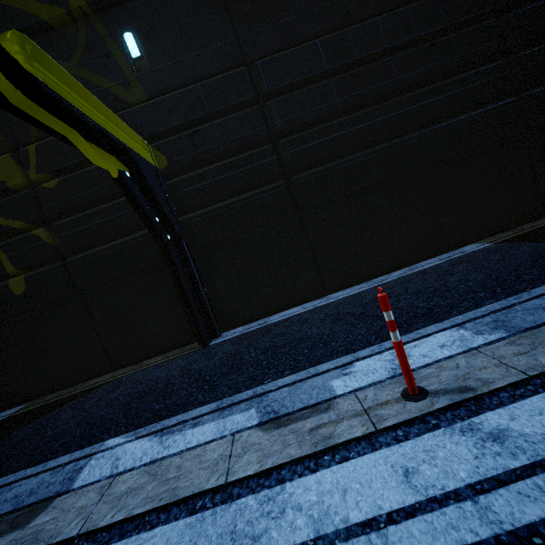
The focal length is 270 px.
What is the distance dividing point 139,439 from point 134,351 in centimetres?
443

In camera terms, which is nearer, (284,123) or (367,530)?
(367,530)

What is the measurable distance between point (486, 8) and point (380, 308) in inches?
305

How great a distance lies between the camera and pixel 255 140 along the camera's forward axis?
662cm

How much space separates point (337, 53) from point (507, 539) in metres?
8.29

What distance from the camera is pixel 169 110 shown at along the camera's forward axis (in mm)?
6508

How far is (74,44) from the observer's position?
6547mm

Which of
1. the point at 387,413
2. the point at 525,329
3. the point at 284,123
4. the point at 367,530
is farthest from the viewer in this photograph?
the point at 284,123

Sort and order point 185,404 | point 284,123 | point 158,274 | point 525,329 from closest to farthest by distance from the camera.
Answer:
point 525,329
point 185,404
point 284,123
point 158,274

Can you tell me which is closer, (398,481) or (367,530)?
(367,530)

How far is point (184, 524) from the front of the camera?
1.96 metres

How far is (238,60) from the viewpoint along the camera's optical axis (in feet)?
21.8

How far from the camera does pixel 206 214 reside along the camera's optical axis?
22.1 feet

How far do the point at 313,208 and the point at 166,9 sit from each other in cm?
589

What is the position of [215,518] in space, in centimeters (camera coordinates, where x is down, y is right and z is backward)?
(172, -40, -191)

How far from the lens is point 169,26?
6.55 meters

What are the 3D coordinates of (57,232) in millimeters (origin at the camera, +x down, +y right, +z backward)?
(-994, -5283, -6695)

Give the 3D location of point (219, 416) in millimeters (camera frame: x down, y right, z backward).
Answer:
(1665, -614, -3143)

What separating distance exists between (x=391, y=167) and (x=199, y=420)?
6.72 m

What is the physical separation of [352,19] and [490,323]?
7612 millimetres

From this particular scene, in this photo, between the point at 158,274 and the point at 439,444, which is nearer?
the point at 439,444

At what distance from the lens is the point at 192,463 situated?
2484 millimetres

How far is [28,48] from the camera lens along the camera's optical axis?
10.6ft
